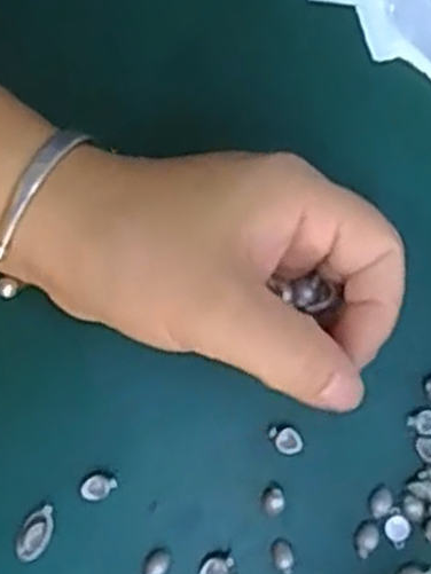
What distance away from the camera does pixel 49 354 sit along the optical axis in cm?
30.8

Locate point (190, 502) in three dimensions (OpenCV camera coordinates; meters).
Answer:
(-0.008, 0.070, 0.312)

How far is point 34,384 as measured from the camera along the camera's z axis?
31.0 centimetres

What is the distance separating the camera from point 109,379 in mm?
309

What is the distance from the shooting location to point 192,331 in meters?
0.241

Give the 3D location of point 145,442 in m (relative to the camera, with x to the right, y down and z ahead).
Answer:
(-0.023, 0.051, 0.311)

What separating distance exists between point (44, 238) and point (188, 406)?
9.2 centimetres

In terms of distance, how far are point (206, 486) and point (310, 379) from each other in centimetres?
8.2

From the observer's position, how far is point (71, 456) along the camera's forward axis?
0.311 meters

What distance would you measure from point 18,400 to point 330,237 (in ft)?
0.408

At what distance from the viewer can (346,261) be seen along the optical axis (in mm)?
261

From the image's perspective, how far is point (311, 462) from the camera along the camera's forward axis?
312 millimetres

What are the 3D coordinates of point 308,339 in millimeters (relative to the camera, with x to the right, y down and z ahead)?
(26, 14, 245)

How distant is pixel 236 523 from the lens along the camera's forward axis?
0.312 metres

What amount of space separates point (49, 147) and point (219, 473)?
12.8cm

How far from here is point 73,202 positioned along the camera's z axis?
0.812 ft
